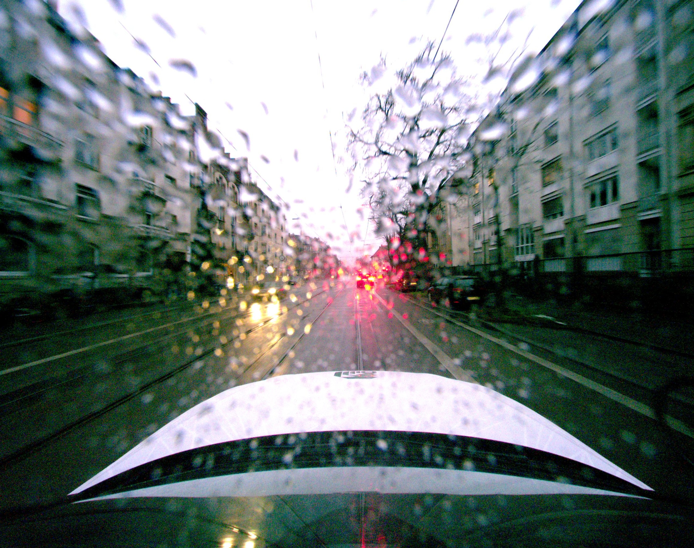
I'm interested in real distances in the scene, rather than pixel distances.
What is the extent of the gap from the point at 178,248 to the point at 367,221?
962 inches

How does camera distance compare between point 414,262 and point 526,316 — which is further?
point 414,262

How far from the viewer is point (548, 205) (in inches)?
788

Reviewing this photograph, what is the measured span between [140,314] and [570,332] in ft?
49.6

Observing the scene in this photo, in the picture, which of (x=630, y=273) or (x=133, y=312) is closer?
(x=630, y=273)

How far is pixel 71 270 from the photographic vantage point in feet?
43.0

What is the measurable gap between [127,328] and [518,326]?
12.0 m

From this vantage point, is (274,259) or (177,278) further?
(274,259)

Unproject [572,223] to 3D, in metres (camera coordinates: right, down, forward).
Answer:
(14.86, -3.28, 17.48)

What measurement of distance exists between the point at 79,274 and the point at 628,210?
29.4 metres

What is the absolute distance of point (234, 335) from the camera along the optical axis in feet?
22.2

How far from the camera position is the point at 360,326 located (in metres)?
7.65

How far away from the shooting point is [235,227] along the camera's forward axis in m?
37.3

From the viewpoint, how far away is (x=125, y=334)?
7424 mm

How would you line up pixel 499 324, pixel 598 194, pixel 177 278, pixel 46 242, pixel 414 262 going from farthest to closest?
pixel 414 262
pixel 177 278
pixel 598 194
pixel 46 242
pixel 499 324

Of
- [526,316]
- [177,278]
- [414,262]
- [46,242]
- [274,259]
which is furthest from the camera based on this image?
[274,259]

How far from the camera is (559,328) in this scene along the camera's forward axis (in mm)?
6990

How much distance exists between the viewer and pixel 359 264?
73300 mm

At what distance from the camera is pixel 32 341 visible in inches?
264

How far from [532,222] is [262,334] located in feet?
78.8

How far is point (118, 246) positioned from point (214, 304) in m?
9.83

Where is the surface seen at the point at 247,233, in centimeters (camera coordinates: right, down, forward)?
(-1664, -608, 4140)

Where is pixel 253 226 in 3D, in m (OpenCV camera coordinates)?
(-16.67, -7.69, 44.04)
